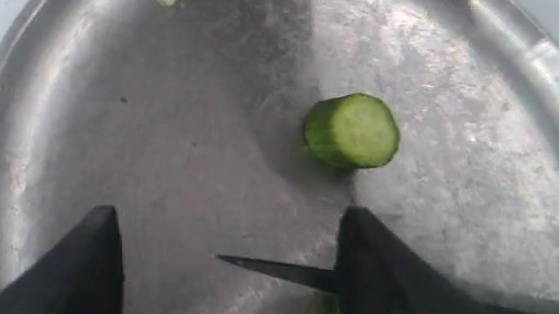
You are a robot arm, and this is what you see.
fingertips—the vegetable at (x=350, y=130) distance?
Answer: roughly 9.5cm
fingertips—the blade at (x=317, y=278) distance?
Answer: roughly 8.0cm
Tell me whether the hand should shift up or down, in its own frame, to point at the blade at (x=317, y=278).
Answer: down
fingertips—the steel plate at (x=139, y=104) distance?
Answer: roughly 8.4cm
